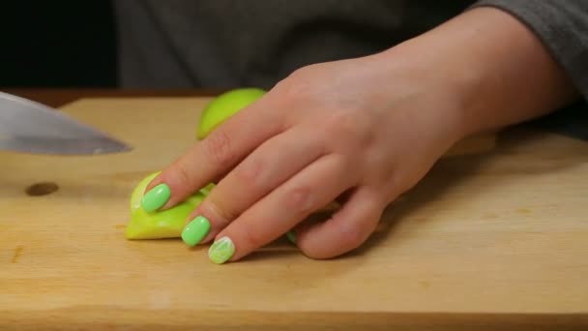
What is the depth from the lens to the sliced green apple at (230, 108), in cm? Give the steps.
Opposite edges: (196, 137), (263, 89)
Real span parallel to the image plane ~ 4.1 cm
Apparent span = sqrt((263 - 196)**2 + (137 - 89)**2) = 82 px
Focal length ~ 1190 px
Depth = focal length * real span / apparent span = 1190 * 4.1 / 82 = 59.5 cm
